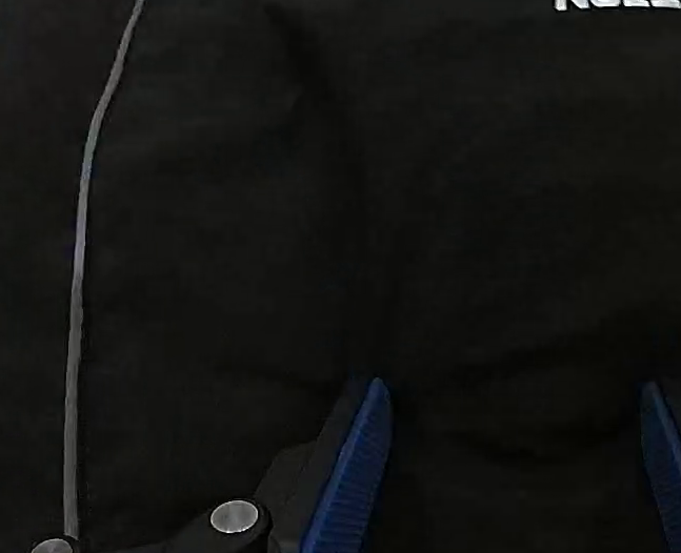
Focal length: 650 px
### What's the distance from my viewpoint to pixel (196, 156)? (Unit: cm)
15.2 cm.

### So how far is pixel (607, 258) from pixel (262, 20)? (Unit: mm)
109 mm.

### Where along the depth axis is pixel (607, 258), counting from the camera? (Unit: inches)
4.6 in.

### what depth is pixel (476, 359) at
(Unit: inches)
4.7 in.

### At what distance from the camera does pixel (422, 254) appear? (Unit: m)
0.128 m.

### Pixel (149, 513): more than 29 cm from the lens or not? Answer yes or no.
No.

